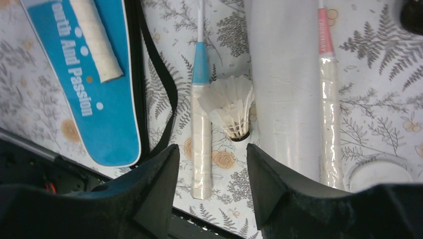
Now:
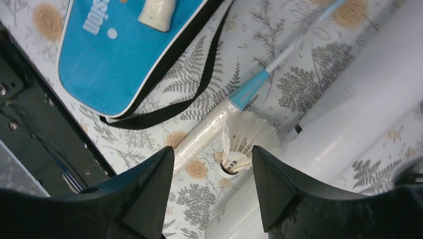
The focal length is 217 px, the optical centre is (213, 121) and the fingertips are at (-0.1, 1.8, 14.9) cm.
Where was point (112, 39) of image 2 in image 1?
[102, 109]
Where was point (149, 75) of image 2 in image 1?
[135, 113]
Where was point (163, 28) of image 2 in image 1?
[116, 74]
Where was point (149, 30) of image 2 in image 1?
[113, 83]
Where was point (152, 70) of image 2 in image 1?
[134, 108]
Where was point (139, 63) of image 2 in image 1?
[125, 111]
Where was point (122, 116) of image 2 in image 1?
[143, 156]
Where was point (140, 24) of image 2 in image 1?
[106, 84]
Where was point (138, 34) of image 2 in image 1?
[112, 92]
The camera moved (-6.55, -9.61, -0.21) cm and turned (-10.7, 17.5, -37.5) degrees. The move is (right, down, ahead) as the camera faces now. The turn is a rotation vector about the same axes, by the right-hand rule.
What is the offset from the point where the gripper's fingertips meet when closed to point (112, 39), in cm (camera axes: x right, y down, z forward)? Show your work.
In image 1: (102, 109)
Lens distortion: small
Without the rotation = (102, 109) rotated by (10.7, -17.5, 37.5) degrees = (51, -49)
Disparity in y = -49 − 39 = -88 px
Pixels from centre = -49 − 121 = -170 px
Depth = (focal length × move down − pixels from centre × move ahead) / disparity = (217 × (-9.61) − (-170) × (-0.21)) / (-88) = (-2085.37 − 35.7) / (-88) = -2121.07 / (-88) = 24.1 cm
Right of the camera ≈ -11.4 cm
Down from the camera ≈ -9.4 cm
From the fingertips = (right, down, depth) − fingertips = (-11.4, -9.4, 24.1) − (-0.1, 1.8, 14.9) = (-11.3, -11.2, 9.2) cm
Would closing now pinch that exact spot? no
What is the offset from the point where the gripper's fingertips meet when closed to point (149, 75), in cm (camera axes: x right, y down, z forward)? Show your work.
In image 1: (135, 113)
Lens distortion: small
Without the rotation = (135, 113) rotated by (10.7, -17.5, 37.5) degrees = (89, -12)
Disparity in y = -12 − 75 = -87 px
Pixels from centre = -12 − 121 = -133 px
Depth = (focal length × move down − pixels from centre × move ahead) / disparity = (217 × (-9.61) − (-133) × (-0.21)) / (-87) = (-2085.37 − 27.93) / (-87) = -2113.3 / (-87) = 24.3 cm
Right of the camera = (x − centre x) × depth / focal length = (149 − 213) × 24.3 / 217 = -7.2 cm
Down from the camera = (y − centre y) × depth / focal length = (75 − 121) × 24.3 / 217 = -5.2 cm
From the fingertips = (right, down, depth) − fingertips = (-7.2, -5.2, 24.3) − (-0.1, 1.8, 14.9) = (-7.1, -7.0, 9.4) cm
Would closing now pinch that exact spot? no
